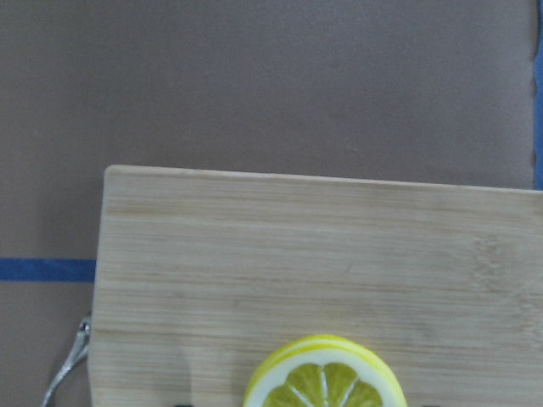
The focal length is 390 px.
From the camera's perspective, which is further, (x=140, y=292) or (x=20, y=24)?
(x=20, y=24)

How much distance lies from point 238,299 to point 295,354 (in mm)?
31

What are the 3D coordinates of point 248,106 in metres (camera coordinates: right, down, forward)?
(-0.011, -0.043, 0.178)

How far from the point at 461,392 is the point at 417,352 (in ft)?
0.078

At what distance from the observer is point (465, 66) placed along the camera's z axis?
0.594ft

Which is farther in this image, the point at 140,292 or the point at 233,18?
the point at 233,18

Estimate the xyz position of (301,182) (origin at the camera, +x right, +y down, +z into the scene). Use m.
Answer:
(0.012, -0.008, 0.159)

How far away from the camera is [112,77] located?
0.177 metres

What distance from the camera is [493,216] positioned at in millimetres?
160

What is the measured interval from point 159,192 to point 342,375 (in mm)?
98

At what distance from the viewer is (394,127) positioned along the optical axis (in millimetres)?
178

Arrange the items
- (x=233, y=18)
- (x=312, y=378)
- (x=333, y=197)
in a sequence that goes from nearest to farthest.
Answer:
1. (x=312, y=378)
2. (x=333, y=197)
3. (x=233, y=18)

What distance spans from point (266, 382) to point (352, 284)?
4.9 cm

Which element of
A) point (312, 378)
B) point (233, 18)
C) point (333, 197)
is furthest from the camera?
point (233, 18)

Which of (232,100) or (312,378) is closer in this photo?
(312,378)

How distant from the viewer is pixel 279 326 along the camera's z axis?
15.5cm

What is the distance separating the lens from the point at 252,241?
0.157 meters

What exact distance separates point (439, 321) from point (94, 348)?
5.38 inches

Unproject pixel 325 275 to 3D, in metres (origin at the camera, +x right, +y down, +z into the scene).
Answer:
(0.021, 0.029, 0.157)

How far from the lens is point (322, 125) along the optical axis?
0.178 metres

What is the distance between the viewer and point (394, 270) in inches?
6.20

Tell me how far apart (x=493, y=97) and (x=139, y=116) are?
0.162 metres

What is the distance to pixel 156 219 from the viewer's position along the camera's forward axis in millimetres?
157
